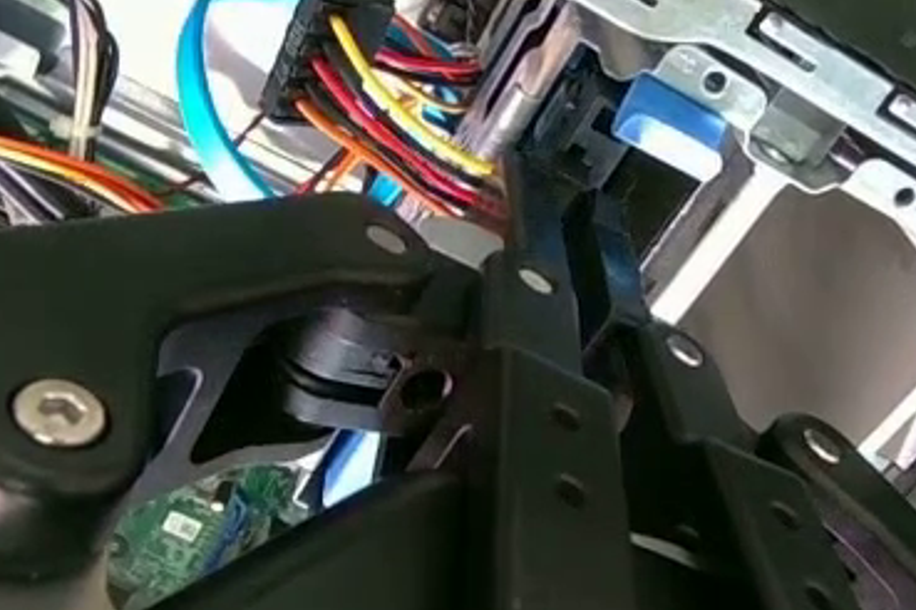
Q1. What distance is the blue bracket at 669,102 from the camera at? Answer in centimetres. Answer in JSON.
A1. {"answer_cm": 14.3}

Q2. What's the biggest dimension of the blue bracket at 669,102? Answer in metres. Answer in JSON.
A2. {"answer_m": 0.017}

